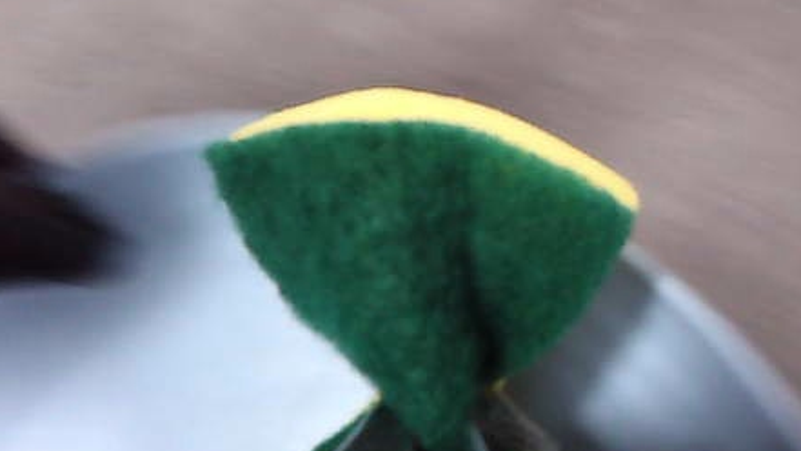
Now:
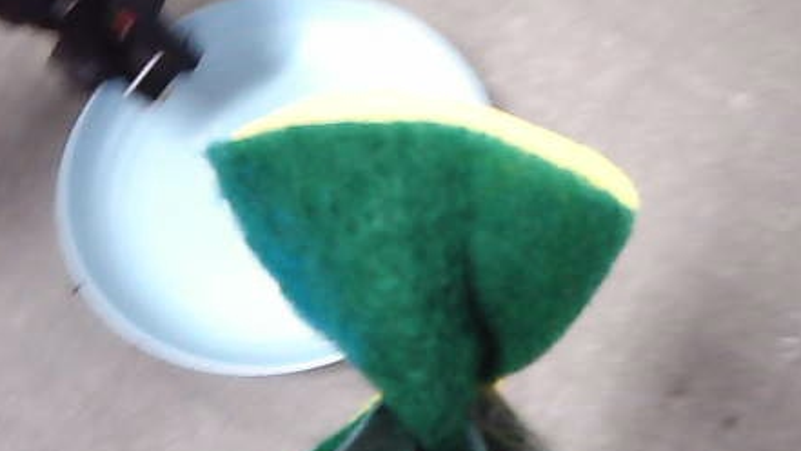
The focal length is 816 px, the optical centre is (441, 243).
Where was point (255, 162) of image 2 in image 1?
moved
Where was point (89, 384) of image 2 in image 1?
out of view
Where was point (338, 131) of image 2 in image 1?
moved
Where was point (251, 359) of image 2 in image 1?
out of view
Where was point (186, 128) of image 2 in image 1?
hidden
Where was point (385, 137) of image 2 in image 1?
moved
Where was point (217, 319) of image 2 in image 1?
out of view
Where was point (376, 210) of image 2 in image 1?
moved
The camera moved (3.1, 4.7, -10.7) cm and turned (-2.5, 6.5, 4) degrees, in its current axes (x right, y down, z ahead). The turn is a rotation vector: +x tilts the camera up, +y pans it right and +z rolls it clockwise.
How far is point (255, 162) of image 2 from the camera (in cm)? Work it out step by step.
In image 1: it moved, so can't triangulate
Estimated depth ~ 10.7 cm
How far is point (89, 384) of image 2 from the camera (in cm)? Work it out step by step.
In image 1: out of view, so can't triangulate
Estimated depth ~ 36.1 cm
